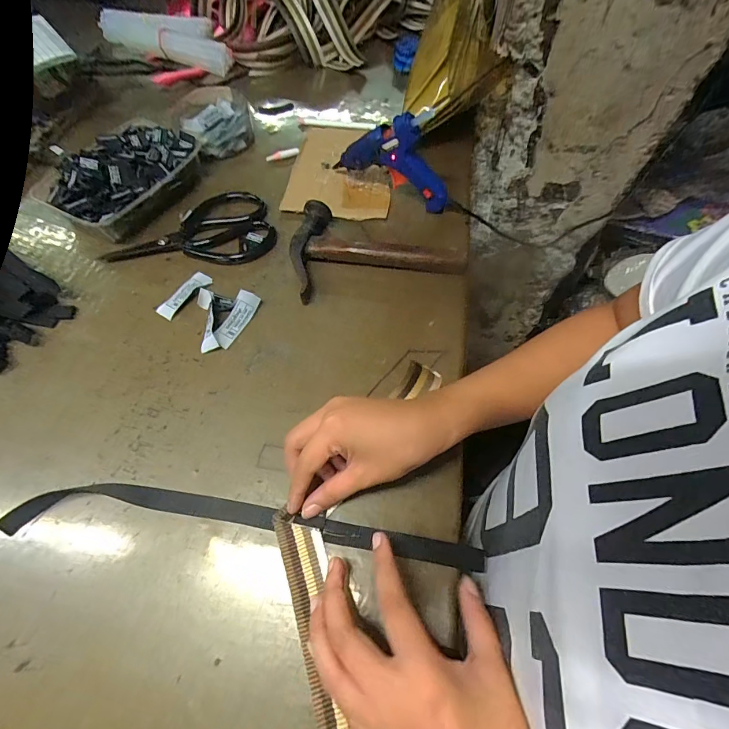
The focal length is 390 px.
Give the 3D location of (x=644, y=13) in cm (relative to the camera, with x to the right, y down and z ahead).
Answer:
(25.7, -32.2, 36.2)

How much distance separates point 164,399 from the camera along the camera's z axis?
356 millimetres

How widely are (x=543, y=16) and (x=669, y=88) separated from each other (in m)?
0.155

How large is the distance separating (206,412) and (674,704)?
13.20 inches

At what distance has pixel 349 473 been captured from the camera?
280 mm

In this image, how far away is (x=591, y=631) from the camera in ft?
0.560

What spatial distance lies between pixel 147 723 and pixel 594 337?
41.9cm

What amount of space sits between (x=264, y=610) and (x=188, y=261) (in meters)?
0.349

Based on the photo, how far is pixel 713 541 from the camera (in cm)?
14.7

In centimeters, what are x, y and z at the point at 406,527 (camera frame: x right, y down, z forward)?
(3.2, 12.5, 30.2)

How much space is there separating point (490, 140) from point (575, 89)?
140 mm

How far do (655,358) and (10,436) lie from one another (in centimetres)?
47.5

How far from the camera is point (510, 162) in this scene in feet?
1.748

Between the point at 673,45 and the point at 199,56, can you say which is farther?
the point at 199,56

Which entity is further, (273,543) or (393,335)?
(393,335)

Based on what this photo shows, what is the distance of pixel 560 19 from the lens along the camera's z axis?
376 millimetres

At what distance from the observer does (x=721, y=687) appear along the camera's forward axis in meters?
0.131

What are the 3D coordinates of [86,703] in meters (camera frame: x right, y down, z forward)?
(-0.180, 0.220, 0.256)

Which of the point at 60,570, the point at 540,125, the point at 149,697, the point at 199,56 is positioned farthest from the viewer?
the point at 199,56

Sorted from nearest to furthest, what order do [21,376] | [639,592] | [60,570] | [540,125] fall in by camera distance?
1. [639,592]
2. [60,570]
3. [21,376]
4. [540,125]

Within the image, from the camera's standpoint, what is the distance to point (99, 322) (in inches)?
15.68

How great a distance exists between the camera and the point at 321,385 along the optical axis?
363 millimetres

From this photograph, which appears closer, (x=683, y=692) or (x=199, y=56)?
(x=683, y=692)
